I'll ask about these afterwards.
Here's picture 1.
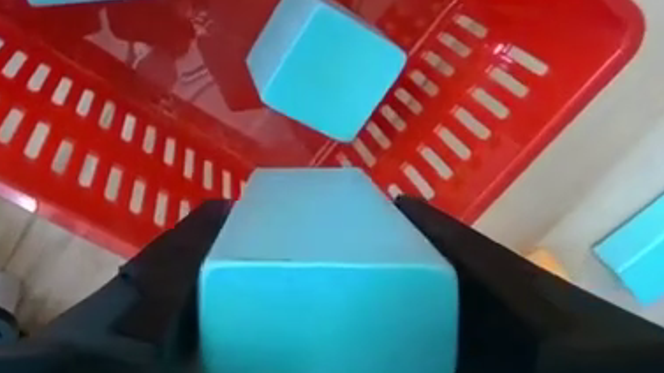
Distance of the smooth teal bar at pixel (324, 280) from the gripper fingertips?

1.8 inches.

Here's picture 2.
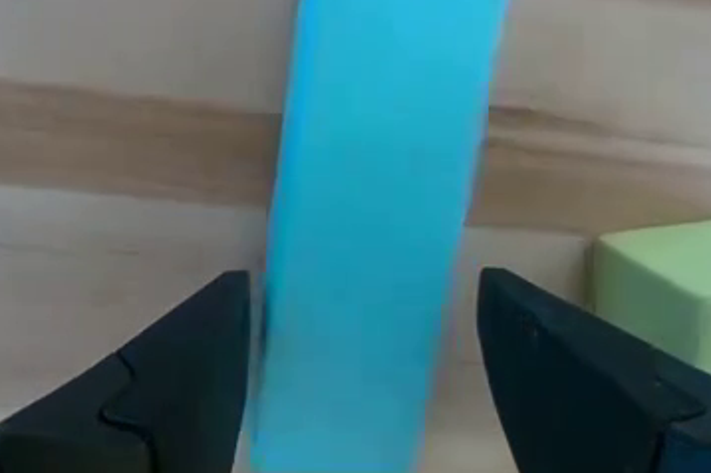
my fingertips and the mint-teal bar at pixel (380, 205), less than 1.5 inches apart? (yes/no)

Yes.

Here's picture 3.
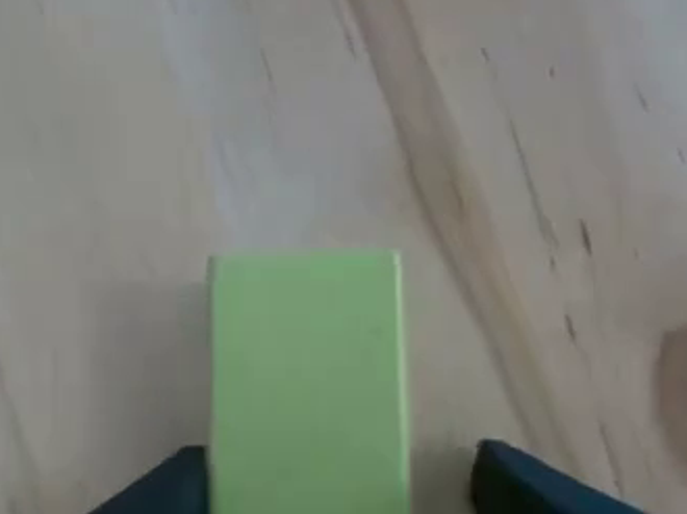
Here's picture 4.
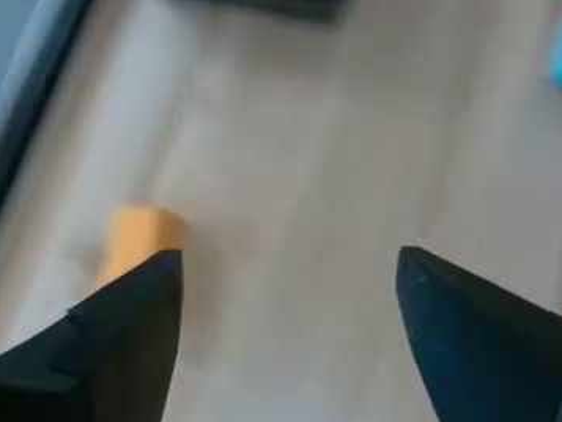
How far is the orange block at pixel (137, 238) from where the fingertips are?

7.3 inches.

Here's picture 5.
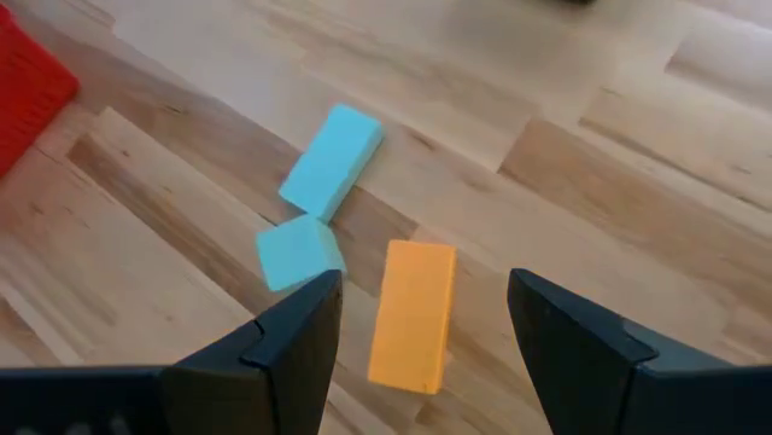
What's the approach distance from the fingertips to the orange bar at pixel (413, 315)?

1.7 inches.

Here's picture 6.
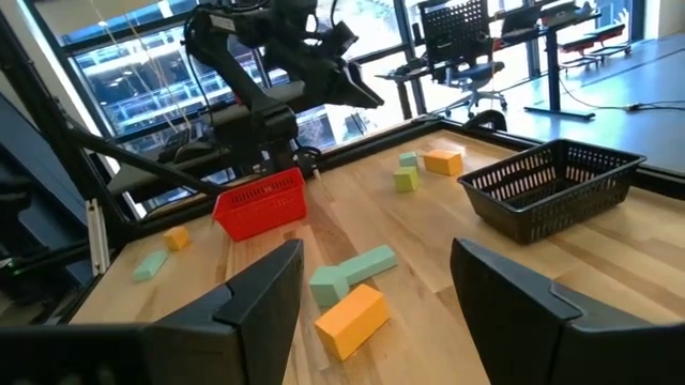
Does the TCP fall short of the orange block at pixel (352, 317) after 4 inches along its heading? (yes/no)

Yes.

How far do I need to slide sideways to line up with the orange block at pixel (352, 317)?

Left: 0.3 inches.

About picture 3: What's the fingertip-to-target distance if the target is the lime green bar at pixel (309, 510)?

0.9 inches.

